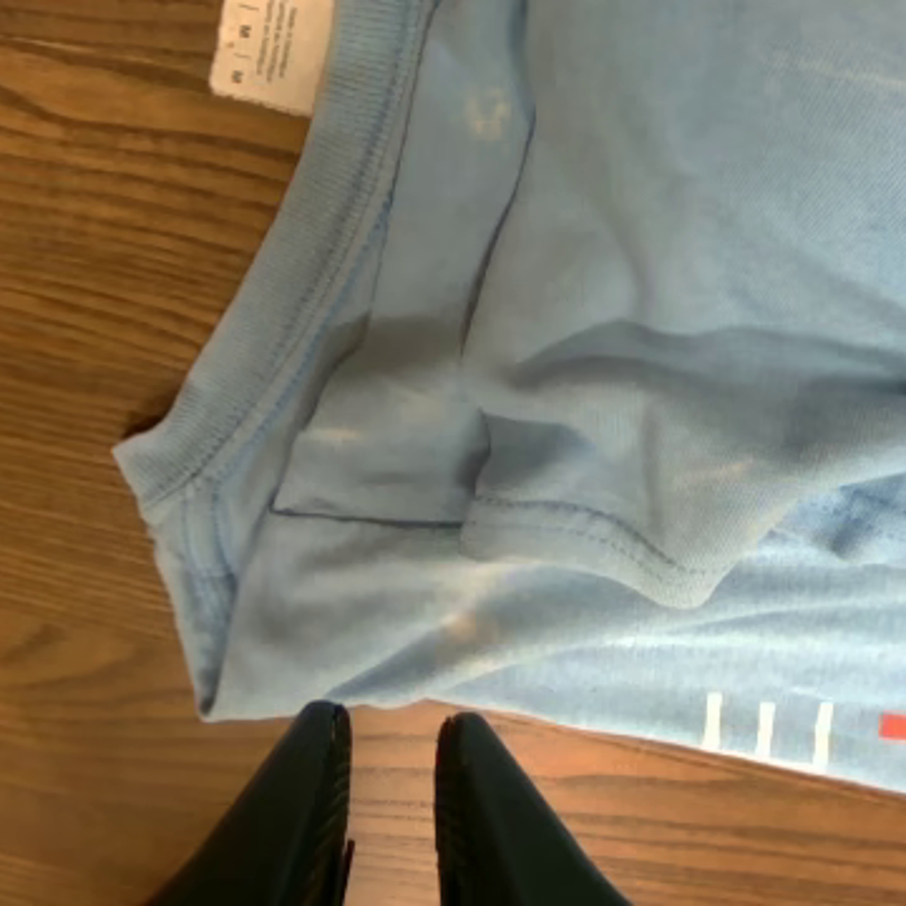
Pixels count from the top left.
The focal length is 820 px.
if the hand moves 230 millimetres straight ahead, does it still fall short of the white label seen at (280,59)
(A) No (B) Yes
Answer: A
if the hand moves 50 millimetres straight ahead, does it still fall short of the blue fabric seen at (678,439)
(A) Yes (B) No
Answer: A
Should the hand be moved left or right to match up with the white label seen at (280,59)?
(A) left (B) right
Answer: A
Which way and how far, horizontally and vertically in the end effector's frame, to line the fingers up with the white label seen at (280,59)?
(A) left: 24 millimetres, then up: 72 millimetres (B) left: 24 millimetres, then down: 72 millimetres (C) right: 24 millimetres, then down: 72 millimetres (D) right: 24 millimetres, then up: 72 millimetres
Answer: A
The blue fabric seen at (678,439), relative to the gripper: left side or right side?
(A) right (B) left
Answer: A
